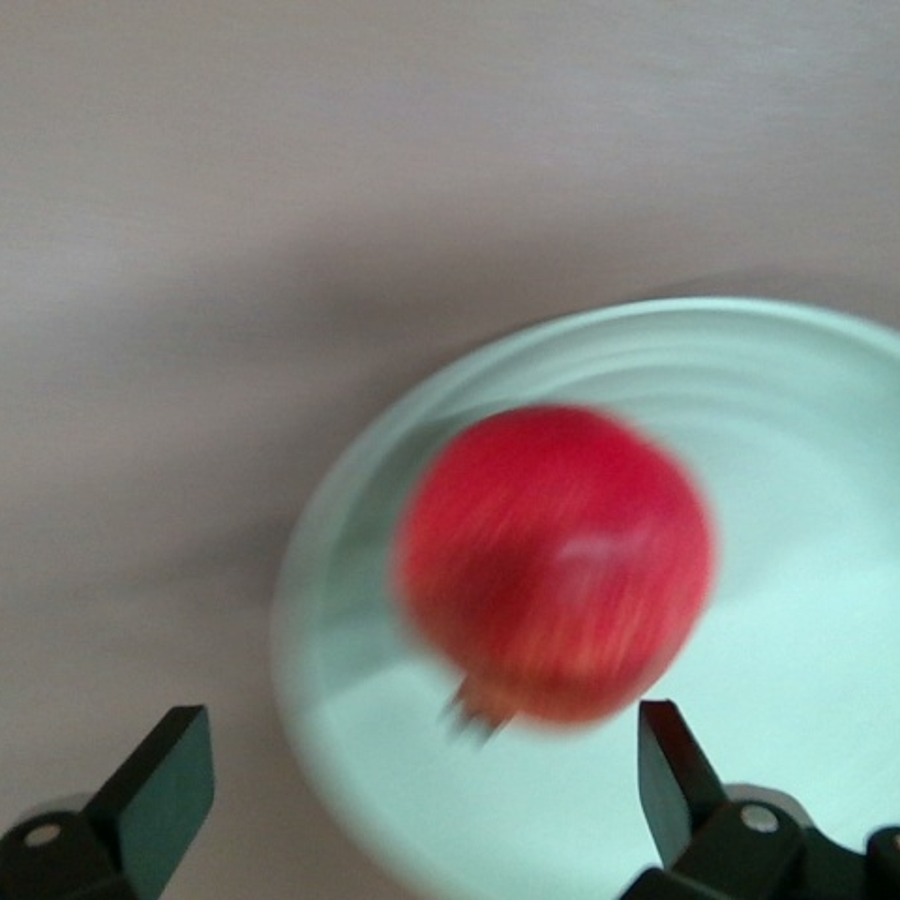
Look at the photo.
the fruit width (m): 0.074
depth order the fruit vs the plate - farther: plate
